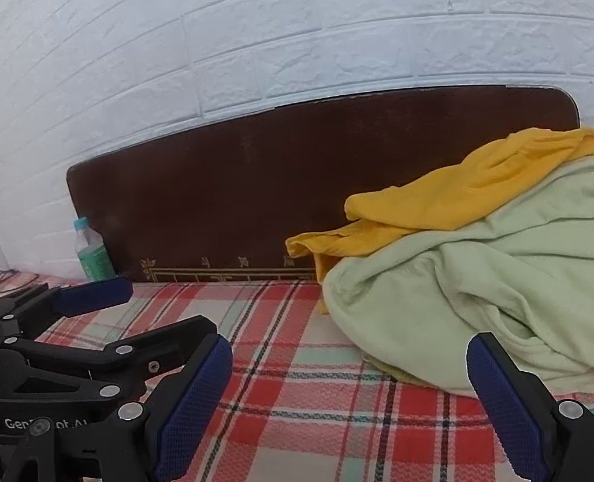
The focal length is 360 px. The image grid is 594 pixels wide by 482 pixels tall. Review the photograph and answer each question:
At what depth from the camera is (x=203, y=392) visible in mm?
89

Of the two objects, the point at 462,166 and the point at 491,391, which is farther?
the point at 462,166

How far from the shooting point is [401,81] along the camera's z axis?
0.379 meters

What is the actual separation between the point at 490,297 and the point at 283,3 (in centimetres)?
40.3

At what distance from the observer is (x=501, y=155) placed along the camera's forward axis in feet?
0.951

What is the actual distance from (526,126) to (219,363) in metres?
0.397

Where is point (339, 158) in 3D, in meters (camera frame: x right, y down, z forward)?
(0.050, -0.100, 0.421)

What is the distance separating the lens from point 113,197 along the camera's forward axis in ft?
1.916

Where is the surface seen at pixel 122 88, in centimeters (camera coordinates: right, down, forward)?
(-29.5, -24.6, 49.8)

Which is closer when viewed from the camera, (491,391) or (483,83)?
(491,391)

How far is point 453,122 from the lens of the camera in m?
0.356

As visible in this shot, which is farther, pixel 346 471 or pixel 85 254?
pixel 85 254

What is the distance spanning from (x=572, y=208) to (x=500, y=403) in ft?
0.848

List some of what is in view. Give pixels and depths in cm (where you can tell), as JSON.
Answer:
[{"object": "water bottle", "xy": [89, 249]}, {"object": "yellow garment", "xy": [464, 194], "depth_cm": 29.5}, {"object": "crumpled pale green garment", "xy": [551, 287], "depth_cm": 21.5}]

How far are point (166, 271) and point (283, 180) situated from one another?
0.300 metres

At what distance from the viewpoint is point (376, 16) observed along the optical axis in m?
0.352

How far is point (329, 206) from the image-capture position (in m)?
0.454

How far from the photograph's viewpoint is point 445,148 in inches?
14.71
